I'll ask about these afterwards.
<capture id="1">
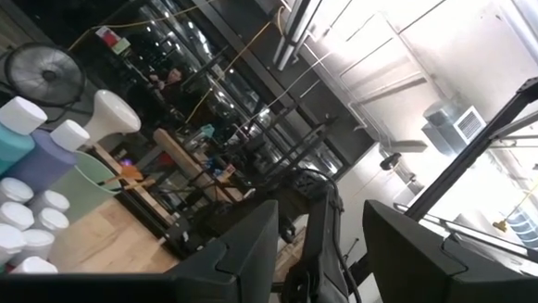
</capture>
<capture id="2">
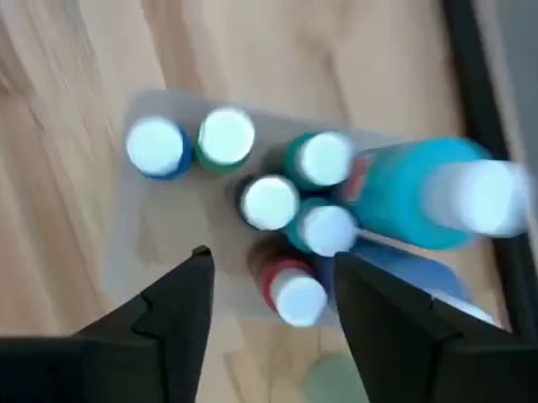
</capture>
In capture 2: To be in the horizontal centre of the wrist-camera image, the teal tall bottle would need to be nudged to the left.
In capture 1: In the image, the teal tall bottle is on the left.
